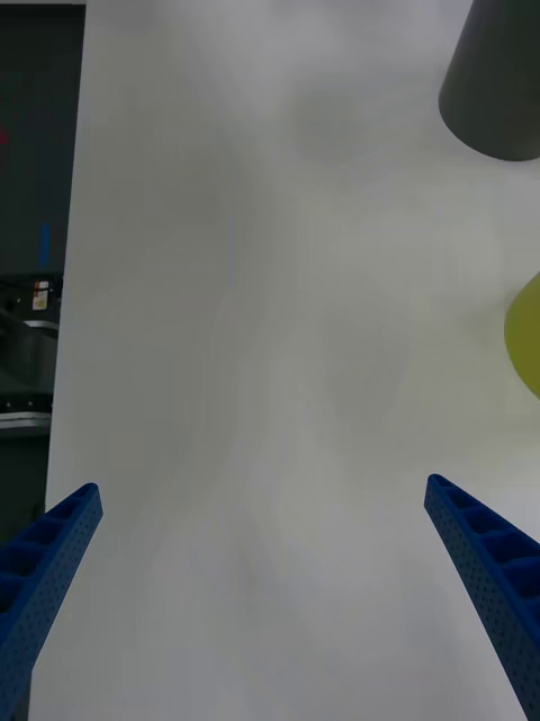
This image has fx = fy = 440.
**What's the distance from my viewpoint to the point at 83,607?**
Approximately 31.8 cm.

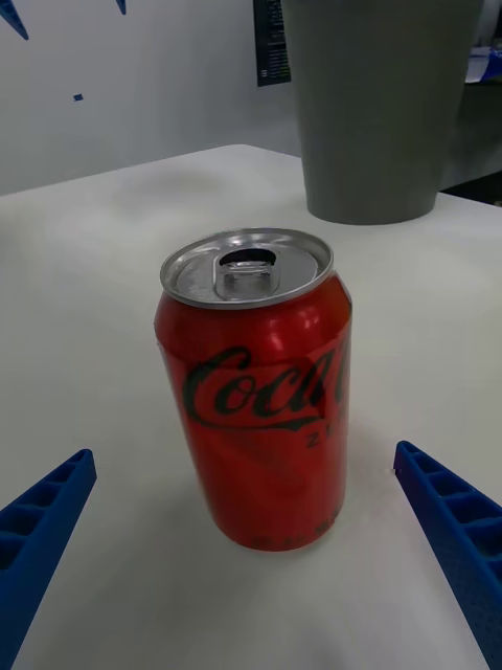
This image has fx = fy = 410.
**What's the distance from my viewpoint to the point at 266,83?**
Approximately 148.4 cm.

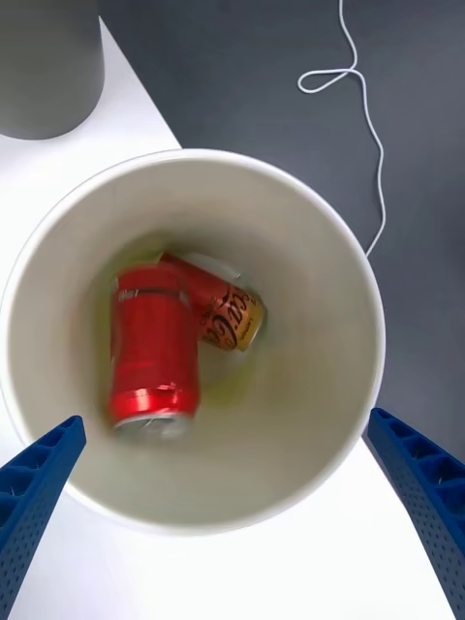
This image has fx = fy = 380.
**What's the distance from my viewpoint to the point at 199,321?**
Approximately 38.9 cm.

